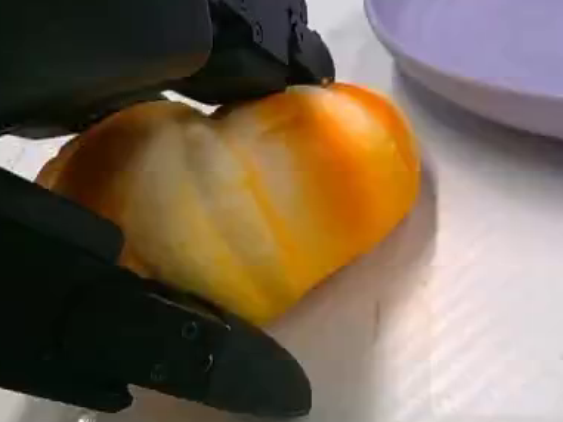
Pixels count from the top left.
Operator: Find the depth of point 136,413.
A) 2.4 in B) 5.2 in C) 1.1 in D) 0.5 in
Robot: B
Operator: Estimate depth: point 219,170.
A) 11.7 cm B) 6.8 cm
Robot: A
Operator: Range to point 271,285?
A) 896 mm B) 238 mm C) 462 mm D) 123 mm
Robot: D
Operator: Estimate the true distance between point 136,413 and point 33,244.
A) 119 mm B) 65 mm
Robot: B
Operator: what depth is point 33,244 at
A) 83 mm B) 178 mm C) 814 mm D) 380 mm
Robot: A
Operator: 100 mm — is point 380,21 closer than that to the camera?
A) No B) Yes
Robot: A
